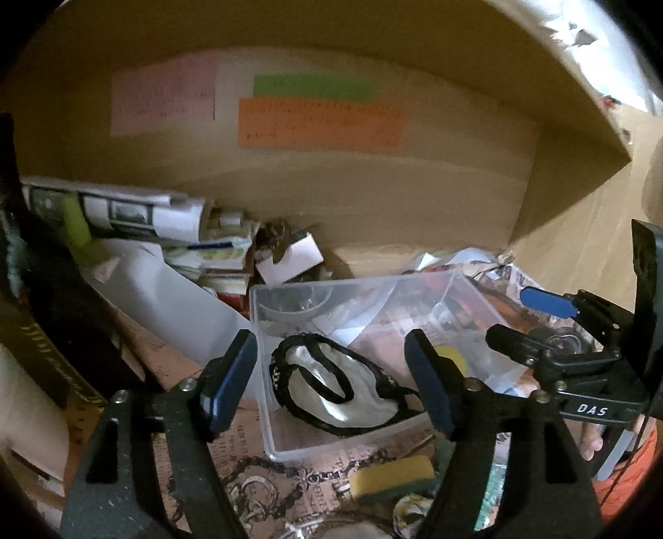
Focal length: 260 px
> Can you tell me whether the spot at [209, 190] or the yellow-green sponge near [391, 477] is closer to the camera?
The yellow-green sponge near [391, 477], by the look of it.
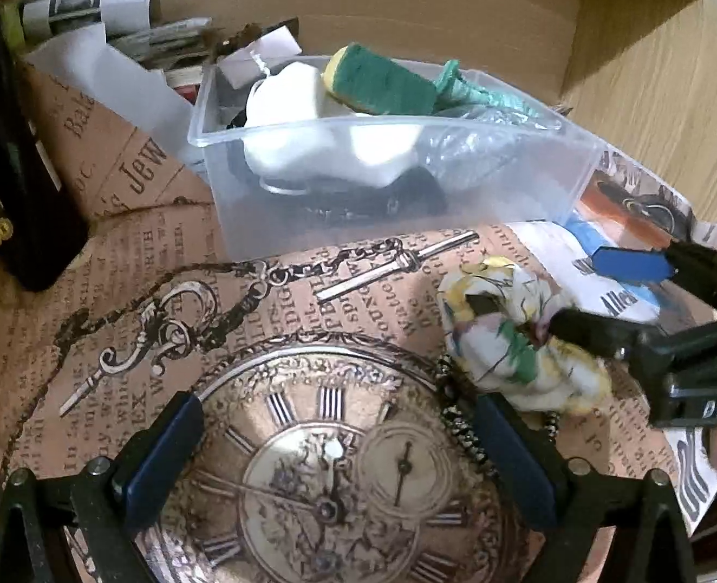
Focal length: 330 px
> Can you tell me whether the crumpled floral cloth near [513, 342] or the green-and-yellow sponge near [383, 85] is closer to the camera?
The crumpled floral cloth, by the look of it.
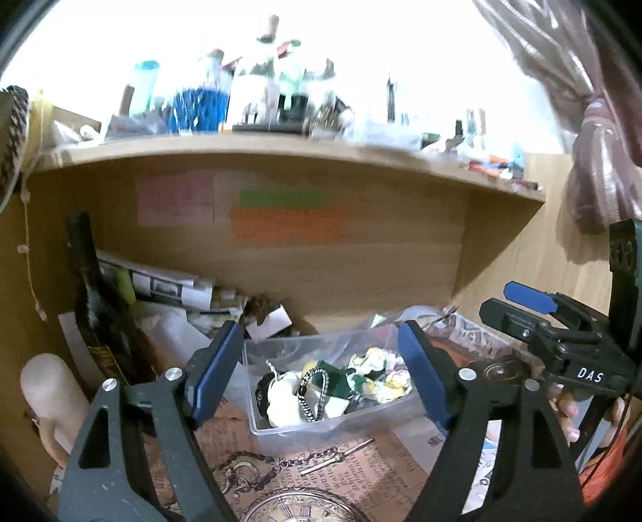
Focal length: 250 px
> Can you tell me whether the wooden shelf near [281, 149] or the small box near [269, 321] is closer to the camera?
The wooden shelf, by the look of it.
